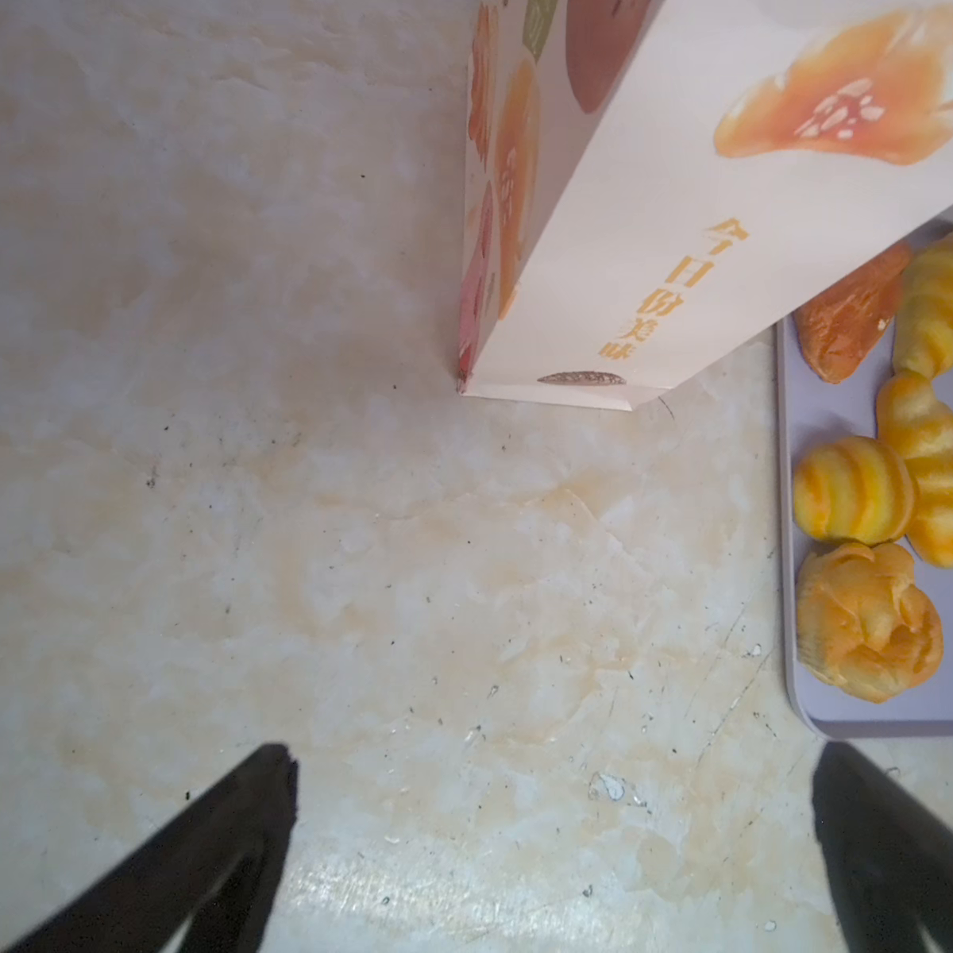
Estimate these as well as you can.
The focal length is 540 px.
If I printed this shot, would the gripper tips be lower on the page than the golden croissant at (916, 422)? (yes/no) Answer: yes
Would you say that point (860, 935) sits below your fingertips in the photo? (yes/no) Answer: yes
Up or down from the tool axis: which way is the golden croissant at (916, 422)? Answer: down
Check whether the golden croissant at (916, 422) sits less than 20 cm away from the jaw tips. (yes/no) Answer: no
